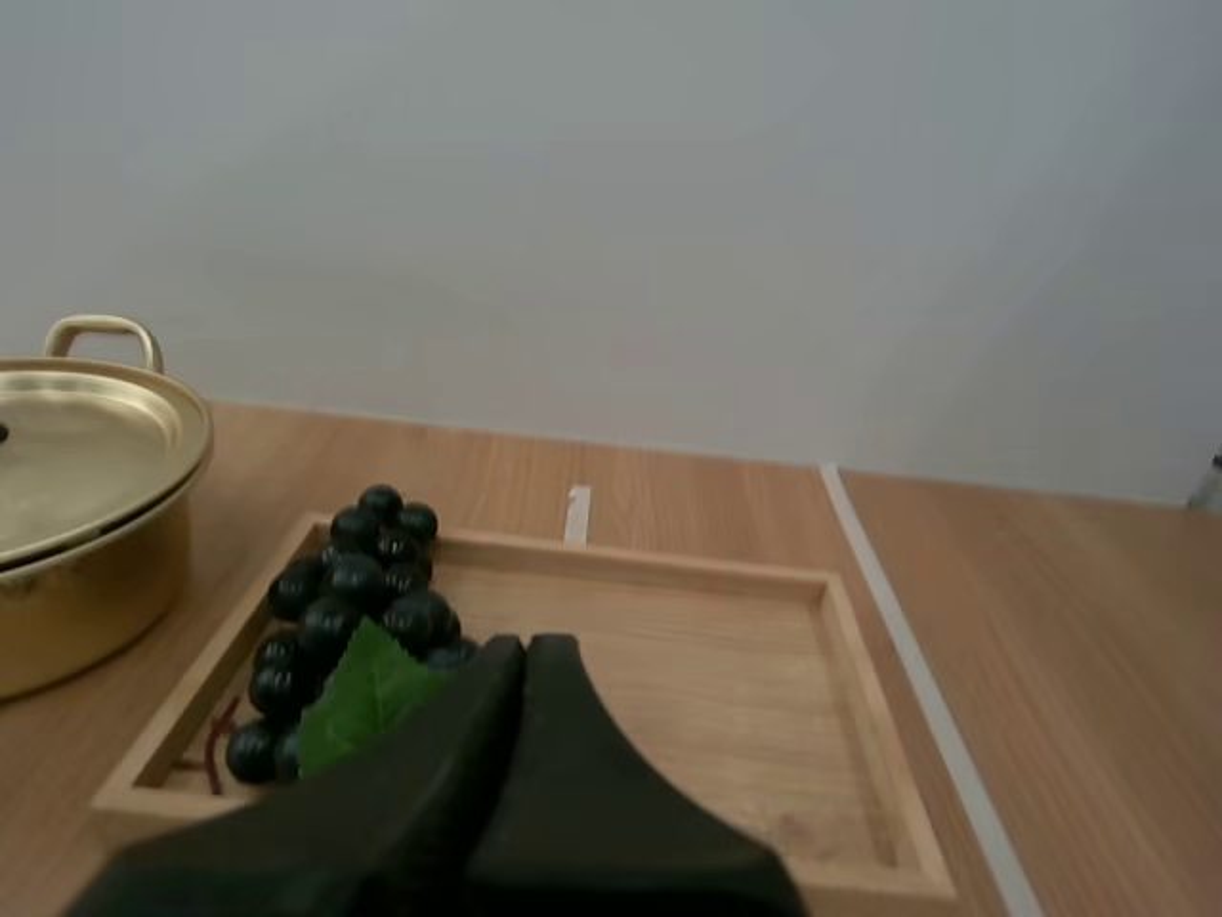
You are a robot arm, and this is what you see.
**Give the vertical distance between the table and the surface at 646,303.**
3.9 inches

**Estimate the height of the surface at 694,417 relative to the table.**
1.0 inches

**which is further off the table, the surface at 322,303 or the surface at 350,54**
the surface at 350,54

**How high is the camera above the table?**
9.3 inches

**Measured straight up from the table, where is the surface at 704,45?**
9.5 inches

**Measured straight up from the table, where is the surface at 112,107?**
7.0 inches

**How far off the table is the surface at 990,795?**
0.0 inches

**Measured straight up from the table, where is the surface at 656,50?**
9.4 inches

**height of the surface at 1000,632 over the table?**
0.0 inches

